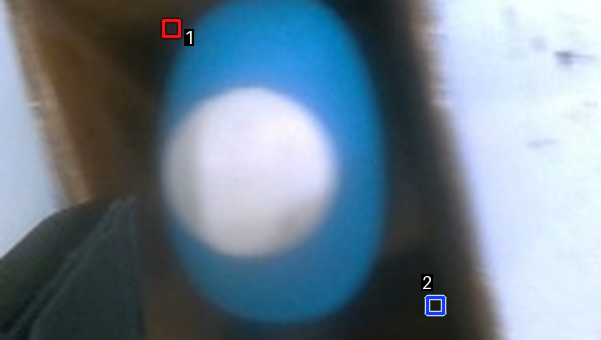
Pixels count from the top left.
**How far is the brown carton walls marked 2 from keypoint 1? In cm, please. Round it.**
17 cm

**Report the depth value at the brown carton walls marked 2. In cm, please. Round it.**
30 cm

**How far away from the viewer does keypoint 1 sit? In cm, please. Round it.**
22 cm

